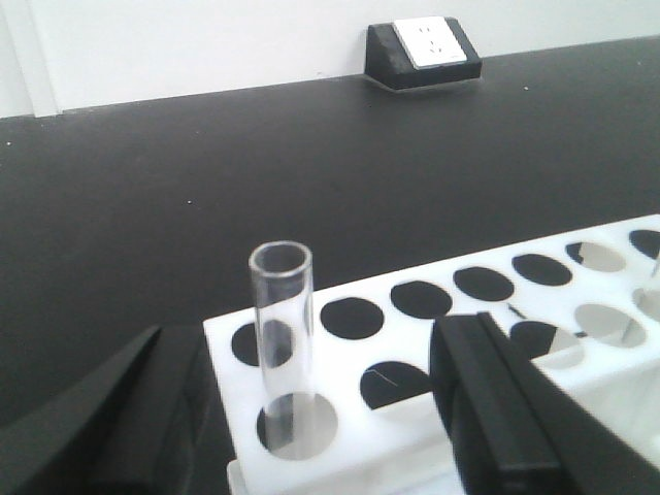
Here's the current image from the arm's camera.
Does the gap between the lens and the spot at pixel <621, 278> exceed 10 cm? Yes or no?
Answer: Yes
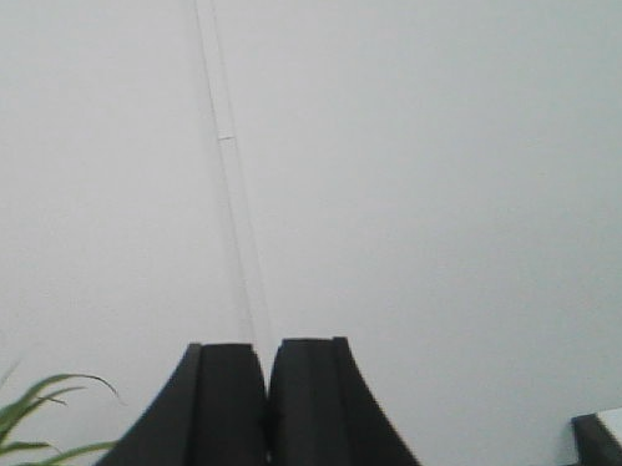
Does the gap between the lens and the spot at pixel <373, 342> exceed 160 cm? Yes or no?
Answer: No
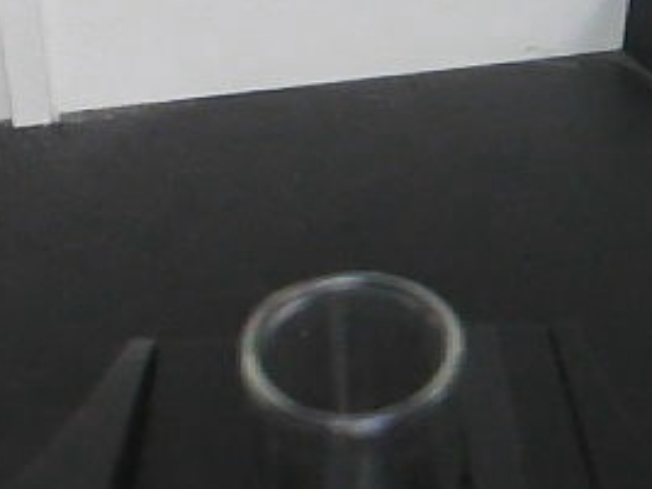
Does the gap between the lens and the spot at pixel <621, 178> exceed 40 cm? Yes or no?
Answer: Yes
